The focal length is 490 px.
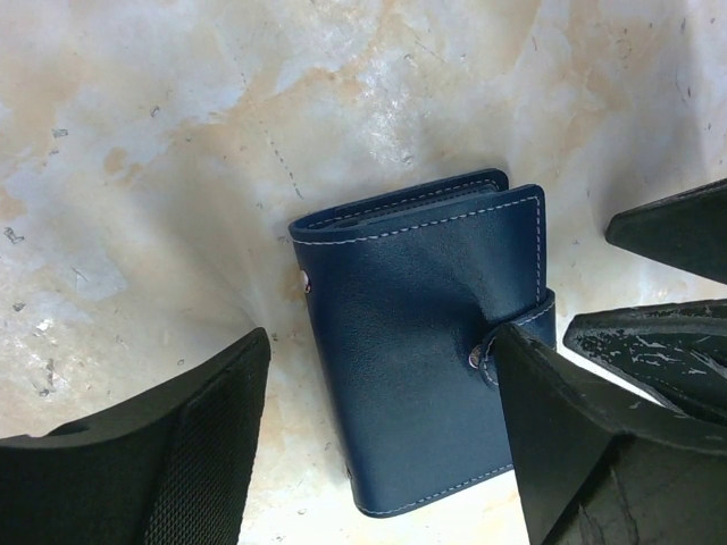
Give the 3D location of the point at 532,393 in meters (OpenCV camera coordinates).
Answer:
(0.038, 0.027, 0.109)

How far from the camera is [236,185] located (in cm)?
13.7

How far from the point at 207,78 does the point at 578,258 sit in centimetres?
14.2

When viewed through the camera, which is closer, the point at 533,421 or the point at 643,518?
the point at 643,518

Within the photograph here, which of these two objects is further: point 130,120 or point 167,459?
point 130,120

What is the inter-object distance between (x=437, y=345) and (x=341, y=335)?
0.101 ft

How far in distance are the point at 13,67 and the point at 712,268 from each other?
216mm

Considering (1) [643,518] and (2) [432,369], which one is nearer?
(1) [643,518]

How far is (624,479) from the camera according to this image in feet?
0.223

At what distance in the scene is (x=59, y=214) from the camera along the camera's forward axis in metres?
0.127

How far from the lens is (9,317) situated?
0.131m

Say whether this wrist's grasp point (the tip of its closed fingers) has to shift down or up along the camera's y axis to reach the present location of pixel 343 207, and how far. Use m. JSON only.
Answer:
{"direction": "up", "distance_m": 0.039}

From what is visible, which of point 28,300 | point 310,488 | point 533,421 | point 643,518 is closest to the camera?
point 643,518

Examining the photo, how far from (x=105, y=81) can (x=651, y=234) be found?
0.178 m

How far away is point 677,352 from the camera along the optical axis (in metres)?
0.127

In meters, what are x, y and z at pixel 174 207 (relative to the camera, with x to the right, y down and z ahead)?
(-0.051, -0.018, 0.134)

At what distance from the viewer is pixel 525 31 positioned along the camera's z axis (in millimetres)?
148

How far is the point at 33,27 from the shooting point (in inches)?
4.45

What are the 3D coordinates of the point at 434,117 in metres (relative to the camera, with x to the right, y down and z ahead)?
(0.022, -0.047, 0.149)

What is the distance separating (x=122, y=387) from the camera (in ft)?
0.479

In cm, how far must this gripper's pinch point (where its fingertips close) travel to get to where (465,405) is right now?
3.9

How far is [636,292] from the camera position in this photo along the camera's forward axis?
200mm

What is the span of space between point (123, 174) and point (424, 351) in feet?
0.317

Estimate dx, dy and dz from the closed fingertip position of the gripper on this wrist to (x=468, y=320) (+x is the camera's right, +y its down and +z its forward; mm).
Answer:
(26, -4, 2)

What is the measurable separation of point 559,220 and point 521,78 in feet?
0.172

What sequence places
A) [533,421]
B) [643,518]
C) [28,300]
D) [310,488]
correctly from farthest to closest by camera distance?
[310,488] > [28,300] > [533,421] > [643,518]

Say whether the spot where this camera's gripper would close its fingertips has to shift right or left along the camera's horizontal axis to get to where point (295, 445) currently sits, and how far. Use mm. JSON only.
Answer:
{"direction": "left", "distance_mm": 30}
